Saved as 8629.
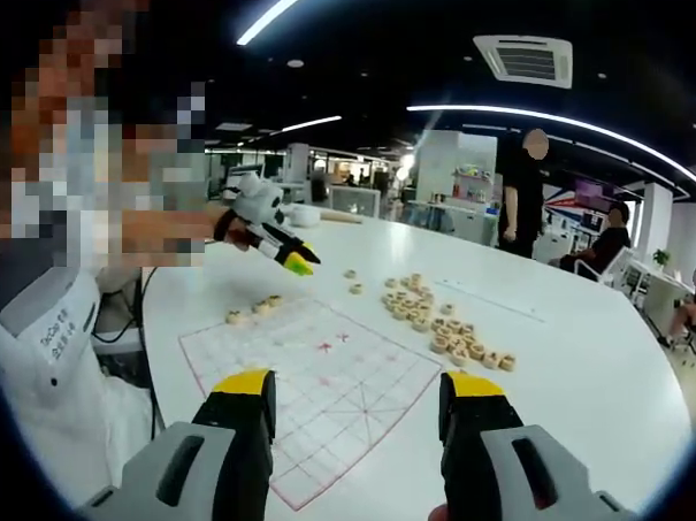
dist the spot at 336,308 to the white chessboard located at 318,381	17 cm
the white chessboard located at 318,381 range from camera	25 cm
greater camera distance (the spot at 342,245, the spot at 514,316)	The spot at 342,245
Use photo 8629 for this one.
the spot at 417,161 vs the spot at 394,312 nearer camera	The spot at 394,312
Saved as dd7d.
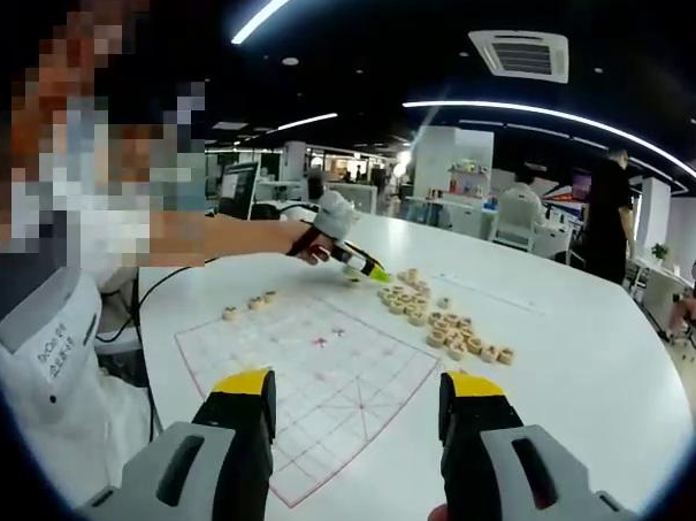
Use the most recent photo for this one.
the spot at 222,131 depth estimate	477 cm
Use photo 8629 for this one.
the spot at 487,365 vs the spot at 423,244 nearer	The spot at 487,365
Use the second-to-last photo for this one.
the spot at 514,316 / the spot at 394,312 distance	26 cm
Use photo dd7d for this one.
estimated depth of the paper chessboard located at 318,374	26 cm
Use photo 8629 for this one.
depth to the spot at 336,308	42 cm
